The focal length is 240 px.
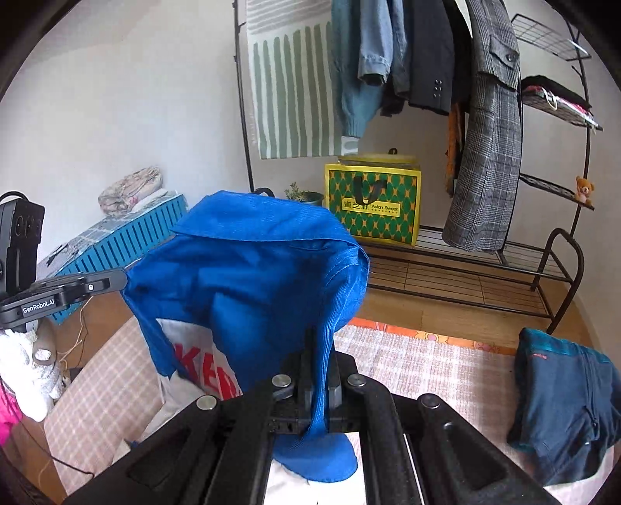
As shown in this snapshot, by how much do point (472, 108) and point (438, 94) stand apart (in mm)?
106

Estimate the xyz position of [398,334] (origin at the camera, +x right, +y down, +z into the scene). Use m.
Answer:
(0.152, 0.115, 0.400)

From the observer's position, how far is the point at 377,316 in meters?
0.882

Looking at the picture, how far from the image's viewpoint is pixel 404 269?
1.077 m

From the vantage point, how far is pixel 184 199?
1841 millimetres

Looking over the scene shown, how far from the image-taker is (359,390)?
0.072 metres

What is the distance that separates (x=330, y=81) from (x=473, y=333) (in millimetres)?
1068

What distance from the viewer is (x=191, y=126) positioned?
1383mm

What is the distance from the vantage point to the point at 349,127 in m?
0.561

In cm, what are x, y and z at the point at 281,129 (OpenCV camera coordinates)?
(-12.6, -56.2, 83.8)

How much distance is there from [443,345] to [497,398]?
0.475ft

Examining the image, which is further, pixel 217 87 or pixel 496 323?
pixel 217 87

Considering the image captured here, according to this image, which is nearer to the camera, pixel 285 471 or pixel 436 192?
pixel 285 471

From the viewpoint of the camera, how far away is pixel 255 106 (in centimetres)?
81.1

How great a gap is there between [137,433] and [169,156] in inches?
81.01

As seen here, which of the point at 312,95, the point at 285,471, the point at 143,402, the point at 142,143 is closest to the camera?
the point at 285,471

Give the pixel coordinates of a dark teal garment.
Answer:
(563, 404)

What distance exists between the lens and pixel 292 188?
1.026 metres
